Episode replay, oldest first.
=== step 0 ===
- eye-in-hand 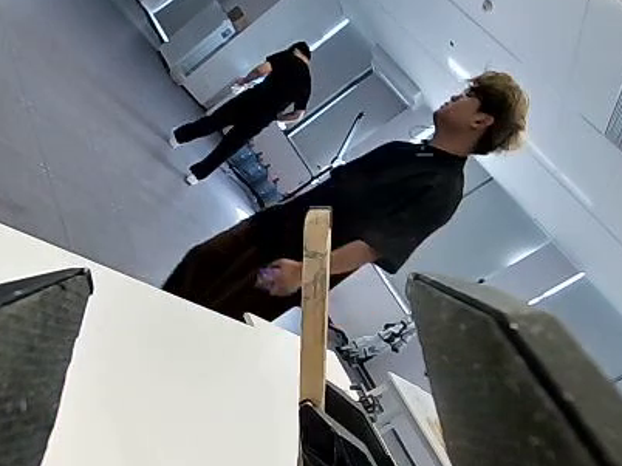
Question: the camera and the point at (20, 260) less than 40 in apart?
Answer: Yep.

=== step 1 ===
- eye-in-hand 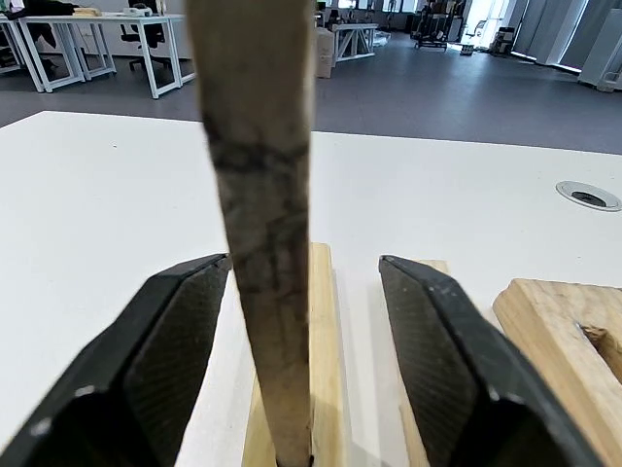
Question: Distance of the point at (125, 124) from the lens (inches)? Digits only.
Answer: 16.9

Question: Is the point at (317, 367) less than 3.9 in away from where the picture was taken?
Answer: Nope.

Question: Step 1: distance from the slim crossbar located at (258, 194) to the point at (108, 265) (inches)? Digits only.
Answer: 8.8

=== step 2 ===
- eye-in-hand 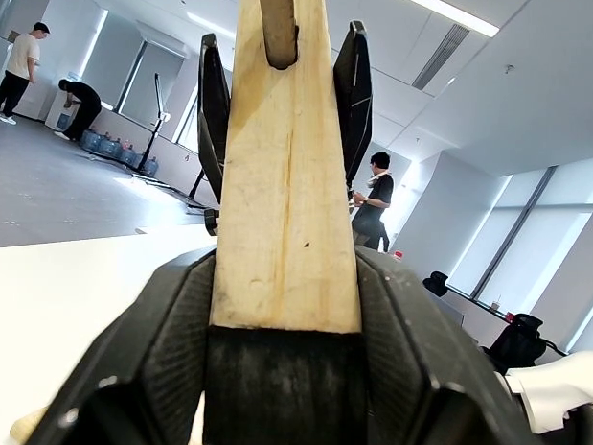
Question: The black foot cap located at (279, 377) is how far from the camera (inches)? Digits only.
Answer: 2.6

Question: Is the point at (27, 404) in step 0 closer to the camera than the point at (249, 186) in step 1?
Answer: Nope.

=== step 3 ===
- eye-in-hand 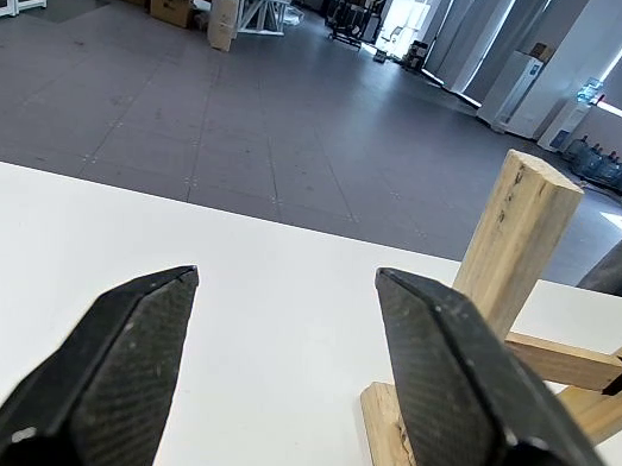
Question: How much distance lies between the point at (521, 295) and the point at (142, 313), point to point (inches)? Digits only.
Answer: 6.7

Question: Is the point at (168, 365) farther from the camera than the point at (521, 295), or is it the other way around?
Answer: point at (521, 295)

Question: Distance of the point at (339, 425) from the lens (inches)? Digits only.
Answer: 11.2

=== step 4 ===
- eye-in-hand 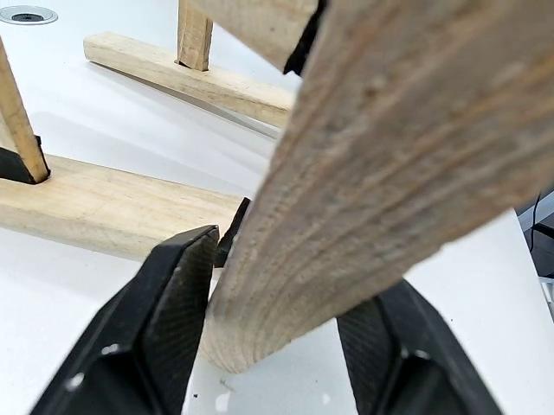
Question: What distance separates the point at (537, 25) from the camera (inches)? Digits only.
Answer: 2.5

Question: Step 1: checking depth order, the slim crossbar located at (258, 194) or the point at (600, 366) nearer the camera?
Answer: slim crossbar located at (258, 194)

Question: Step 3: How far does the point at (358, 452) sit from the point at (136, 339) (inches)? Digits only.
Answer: 10.5

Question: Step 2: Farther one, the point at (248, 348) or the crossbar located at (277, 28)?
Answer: crossbar located at (277, 28)

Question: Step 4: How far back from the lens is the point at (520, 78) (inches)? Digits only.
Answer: 2.7

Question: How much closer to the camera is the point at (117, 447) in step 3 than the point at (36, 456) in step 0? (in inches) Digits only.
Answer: 1.0

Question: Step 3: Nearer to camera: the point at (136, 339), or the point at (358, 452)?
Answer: point at (136, 339)

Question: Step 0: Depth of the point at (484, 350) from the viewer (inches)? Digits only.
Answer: 2.7

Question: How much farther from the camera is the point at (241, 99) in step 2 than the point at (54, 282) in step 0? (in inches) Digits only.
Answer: 0.9

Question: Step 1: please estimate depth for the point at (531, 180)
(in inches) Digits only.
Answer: 13.0

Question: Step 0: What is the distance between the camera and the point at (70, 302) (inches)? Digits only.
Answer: 3.3

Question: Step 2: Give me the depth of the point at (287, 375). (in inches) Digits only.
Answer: 2.6

